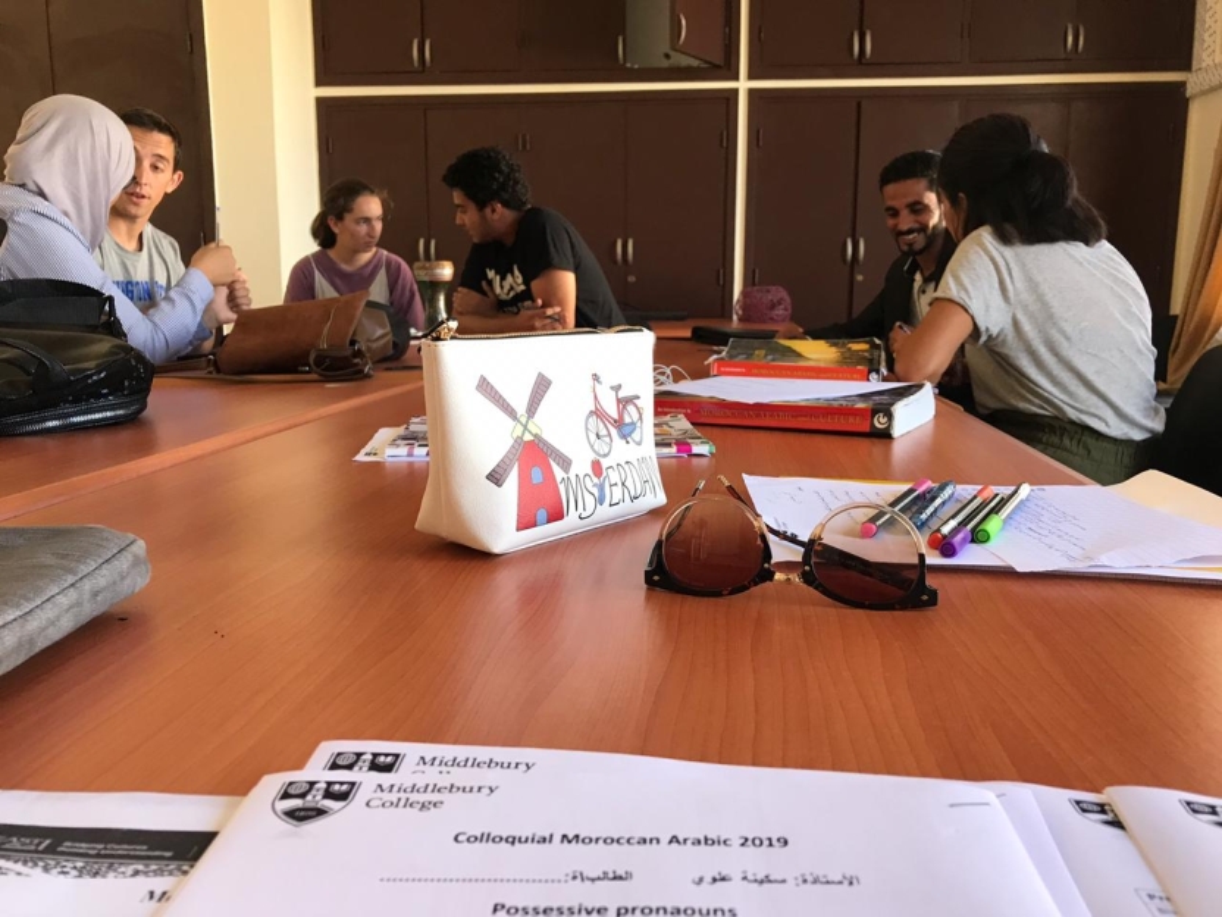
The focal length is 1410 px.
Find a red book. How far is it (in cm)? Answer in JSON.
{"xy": [815, 415], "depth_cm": 132.1}
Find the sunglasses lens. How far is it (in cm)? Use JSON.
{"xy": [711, 545], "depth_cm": 79.0}
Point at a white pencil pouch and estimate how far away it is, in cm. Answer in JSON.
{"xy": [539, 437], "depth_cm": 85.8}
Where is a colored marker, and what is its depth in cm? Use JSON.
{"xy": [896, 506], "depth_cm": 90.1}
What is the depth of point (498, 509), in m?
0.841
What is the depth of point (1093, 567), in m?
0.825
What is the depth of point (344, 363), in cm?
182.4
